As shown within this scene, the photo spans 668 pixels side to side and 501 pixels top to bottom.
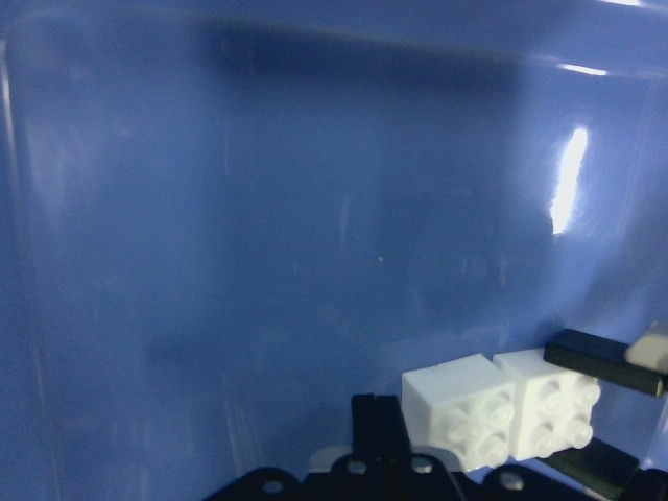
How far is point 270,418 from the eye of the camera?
0.155 m

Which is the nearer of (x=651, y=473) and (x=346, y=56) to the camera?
(x=346, y=56)

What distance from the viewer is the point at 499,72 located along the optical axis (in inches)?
5.66

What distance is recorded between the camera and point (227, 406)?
5.84 inches

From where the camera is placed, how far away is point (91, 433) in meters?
0.136

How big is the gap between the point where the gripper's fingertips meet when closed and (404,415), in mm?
13

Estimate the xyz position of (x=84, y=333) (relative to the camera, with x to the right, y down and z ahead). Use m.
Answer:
(-0.066, 0.021, 0.127)

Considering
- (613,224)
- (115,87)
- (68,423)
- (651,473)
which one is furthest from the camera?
(613,224)

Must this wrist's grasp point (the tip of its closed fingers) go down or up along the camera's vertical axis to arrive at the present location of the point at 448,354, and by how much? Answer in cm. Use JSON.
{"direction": "up", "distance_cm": 2.1}

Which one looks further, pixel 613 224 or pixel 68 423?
pixel 613 224

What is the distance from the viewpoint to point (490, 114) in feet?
0.483

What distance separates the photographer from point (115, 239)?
0.402 feet

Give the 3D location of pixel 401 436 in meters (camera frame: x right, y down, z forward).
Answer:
(0.017, 0.049, 0.129)

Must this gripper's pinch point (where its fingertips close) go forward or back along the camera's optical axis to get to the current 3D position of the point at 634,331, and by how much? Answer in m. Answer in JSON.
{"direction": "forward", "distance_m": 0.042}

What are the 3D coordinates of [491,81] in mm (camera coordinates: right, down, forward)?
(46, -51, 144)

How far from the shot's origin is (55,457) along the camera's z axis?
134mm

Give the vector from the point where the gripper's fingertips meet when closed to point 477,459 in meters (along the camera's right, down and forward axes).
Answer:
(0.035, 0.012, 0.001)

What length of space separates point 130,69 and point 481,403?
0.453ft

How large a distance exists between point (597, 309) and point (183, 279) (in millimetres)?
156

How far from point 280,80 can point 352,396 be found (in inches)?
4.02

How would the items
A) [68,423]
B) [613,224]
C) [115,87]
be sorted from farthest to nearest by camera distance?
1. [613,224]
2. [68,423]
3. [115,87]

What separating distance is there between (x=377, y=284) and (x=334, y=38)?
72mm

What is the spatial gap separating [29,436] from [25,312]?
1.35 inches

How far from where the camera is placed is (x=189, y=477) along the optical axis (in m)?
0.152

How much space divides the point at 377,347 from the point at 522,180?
0.073 m

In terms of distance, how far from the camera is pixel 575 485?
0.199m

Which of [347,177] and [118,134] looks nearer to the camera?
[118,134]
